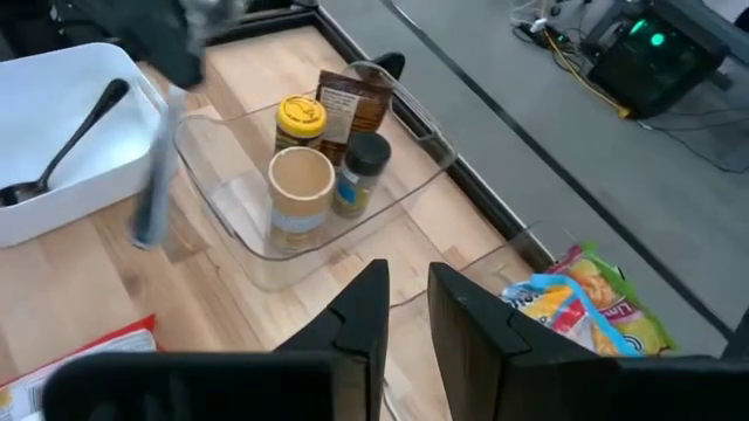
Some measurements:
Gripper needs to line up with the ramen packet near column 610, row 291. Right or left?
right
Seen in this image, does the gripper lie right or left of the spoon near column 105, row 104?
right
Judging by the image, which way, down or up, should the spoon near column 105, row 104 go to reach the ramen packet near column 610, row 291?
down
